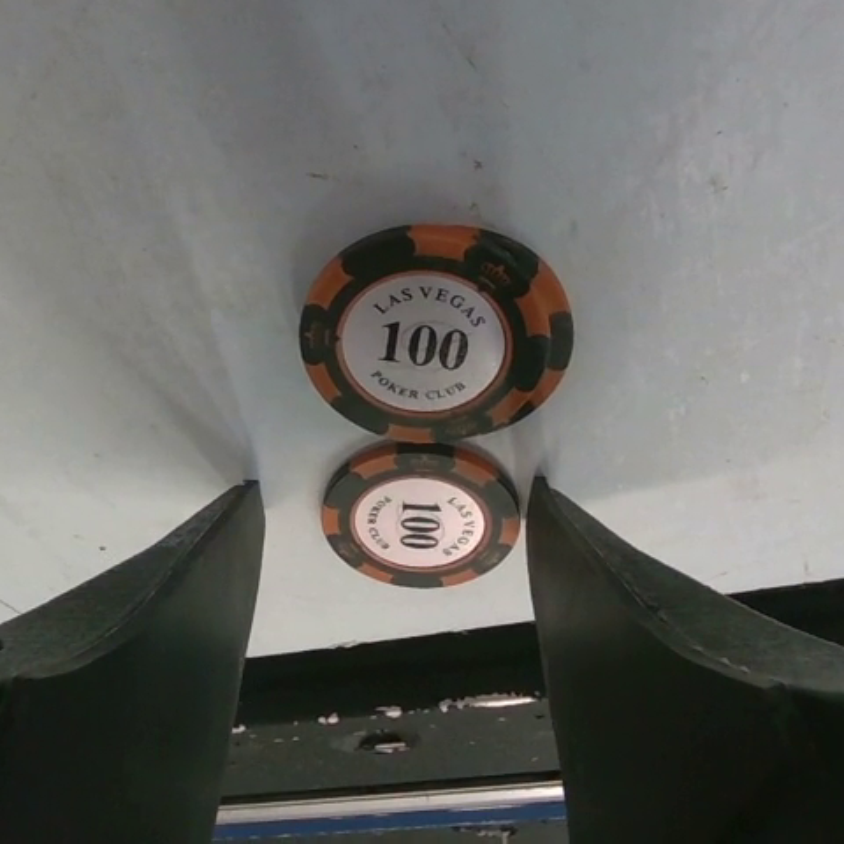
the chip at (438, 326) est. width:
1.7 inches.
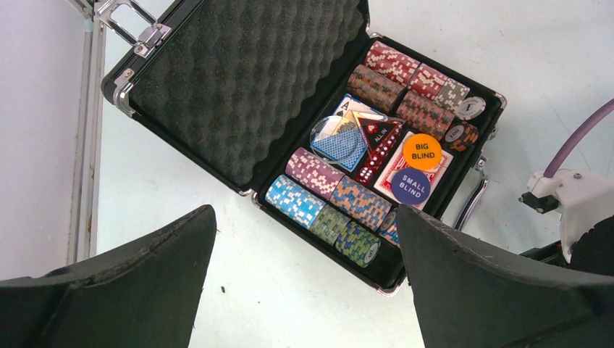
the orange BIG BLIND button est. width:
1.9 inches.
